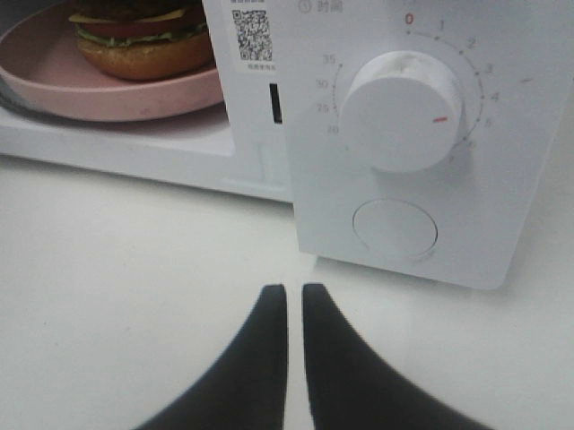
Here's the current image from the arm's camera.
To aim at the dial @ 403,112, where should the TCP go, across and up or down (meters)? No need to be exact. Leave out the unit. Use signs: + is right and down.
(+0.04, -0.05)
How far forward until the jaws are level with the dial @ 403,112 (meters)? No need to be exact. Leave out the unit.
0.03
